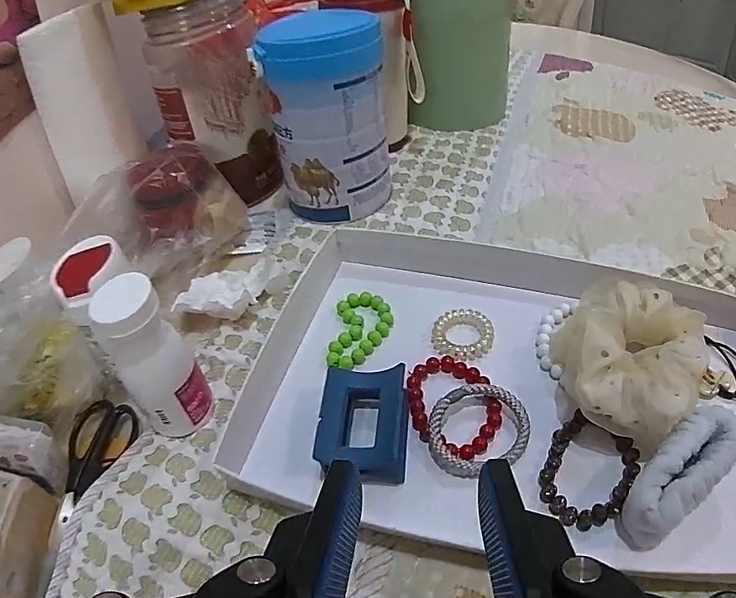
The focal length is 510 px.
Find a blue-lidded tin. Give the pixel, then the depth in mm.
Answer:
[331, 121], 381 mm

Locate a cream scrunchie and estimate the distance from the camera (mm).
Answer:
(634, 368), 259 mm

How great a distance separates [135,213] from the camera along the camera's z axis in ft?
1.28

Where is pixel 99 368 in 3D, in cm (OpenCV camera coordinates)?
(-19.5, 4.5, 32.6)

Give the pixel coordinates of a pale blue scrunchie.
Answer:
[683, 484]

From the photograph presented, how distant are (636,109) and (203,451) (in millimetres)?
648

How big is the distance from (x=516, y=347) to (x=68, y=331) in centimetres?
31.6

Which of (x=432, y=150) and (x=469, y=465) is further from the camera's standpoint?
(x=432, y=150)

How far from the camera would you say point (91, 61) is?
13.35 inches

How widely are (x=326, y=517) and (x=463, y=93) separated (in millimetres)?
518

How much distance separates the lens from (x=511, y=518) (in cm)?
9.2

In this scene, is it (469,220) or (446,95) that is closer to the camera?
(469,220)

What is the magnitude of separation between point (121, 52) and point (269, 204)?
218mm

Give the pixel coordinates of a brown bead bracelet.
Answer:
[585,475]

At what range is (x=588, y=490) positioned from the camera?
9.97 inches

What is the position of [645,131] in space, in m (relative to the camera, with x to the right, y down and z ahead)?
(0.339, -0.219, 0.540)

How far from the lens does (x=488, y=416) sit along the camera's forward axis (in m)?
0.29

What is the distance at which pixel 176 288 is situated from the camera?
39.7 cm

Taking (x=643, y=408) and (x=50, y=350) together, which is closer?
(x=643, y=408)

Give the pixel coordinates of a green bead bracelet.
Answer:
(358, 328)

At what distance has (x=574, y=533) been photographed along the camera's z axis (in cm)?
23.7

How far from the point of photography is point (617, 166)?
483mm

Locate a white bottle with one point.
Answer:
(149, 359)
